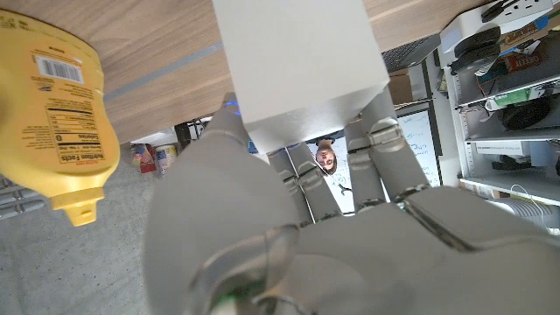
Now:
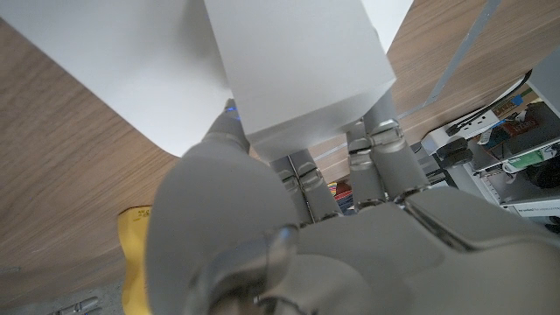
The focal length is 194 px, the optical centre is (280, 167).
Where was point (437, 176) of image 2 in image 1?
[421, 105]
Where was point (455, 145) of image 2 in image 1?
[484, 37]
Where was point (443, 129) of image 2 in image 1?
[478, 12]
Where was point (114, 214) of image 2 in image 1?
out of view
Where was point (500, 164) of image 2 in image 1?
[484, 101]
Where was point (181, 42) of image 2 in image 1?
out of view
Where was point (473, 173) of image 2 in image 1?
[455, 107]
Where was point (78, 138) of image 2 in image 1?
out of view
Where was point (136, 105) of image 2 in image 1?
out of view
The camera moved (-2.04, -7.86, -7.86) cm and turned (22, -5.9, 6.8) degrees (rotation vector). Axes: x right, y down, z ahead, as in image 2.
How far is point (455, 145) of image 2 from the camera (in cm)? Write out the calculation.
Match in image 1: (484, 37)
Lens distortion: small, but non-square pixels can throw off triangulation
Depth by eye ~ 47.7 cm
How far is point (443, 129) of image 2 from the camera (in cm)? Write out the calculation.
Match in image 1: (478, 12)
Lens distortion: small, but non-square pixels can throw off triangulation
Depth by eye ~ 49.6 cm
